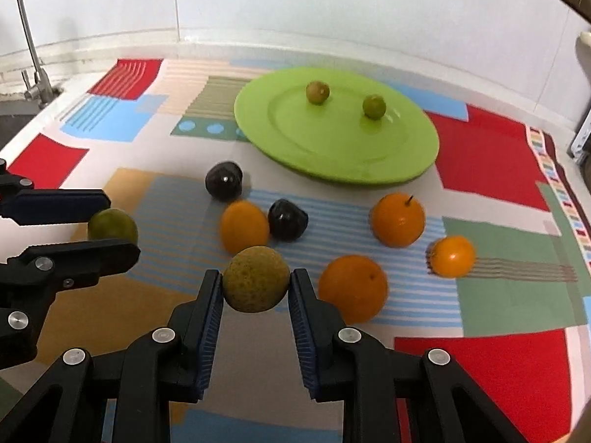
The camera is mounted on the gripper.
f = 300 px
Is the yellow speckled fruit located at 257,272 narrow enough to fit in a gripper that opens to 5.3 cm? (Y/N) Answer: Y
Measured from the camera's view, what's the offset of the green plate located at 329,141 from the yellow speckled fruit located at 257,272 in left/right, up/down and forward/back? Answer: 7.0 cm right, then 8.0 cm up, then 18.0 cm forward
Compared with the faucet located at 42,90, which side is the green plate located at 329,141 on in the image, left or right? Answer: right
is the yellow speckled fruit located at 257,272 closer to the camera than the faucet or farther? one word please Answer: closer
